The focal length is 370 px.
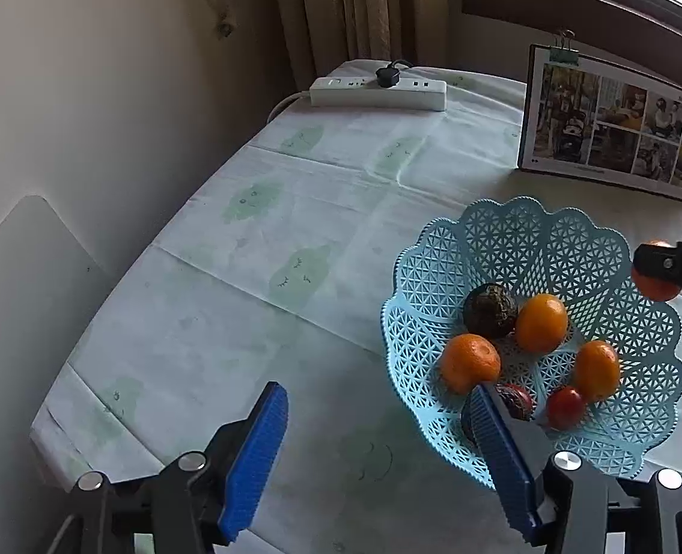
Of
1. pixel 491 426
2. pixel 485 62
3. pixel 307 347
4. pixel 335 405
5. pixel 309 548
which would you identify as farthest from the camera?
pixel 485 62

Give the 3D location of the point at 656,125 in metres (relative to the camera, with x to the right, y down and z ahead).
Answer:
(0.354, -0.183, 0.282)

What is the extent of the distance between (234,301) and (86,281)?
17.74 inches

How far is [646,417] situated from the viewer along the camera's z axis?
0.542 ft

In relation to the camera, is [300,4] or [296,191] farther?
[300,4]

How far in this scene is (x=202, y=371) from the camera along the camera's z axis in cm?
27.1

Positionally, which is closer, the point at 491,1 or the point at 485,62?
the point at 491,1

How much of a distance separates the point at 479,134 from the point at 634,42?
0.530m

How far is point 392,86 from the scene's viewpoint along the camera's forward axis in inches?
17.73

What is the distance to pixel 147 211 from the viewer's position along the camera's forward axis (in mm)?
641

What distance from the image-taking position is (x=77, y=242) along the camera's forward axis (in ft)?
1.708

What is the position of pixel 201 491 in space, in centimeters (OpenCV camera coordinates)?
(-3.2, 4.6, 6.7)

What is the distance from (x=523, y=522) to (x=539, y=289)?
0.812 feet

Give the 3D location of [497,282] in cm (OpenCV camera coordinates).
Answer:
(12.3, 0.3, 27.5)

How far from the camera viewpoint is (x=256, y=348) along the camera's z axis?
0.906 ft

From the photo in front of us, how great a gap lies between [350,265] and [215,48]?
0.613 m

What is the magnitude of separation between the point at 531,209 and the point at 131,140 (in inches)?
24.97

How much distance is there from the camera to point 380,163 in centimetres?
38.8

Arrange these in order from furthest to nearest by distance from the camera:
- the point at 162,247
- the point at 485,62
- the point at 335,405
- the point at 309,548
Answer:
the point at 485,62, the point at 162,247, the point at 335,405, the point at 309,548

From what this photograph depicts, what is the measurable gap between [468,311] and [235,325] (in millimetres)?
181

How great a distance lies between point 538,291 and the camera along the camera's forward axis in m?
0.269

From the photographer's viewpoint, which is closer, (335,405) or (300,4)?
(335,405)

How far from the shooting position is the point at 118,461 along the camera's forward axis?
230 millimetres
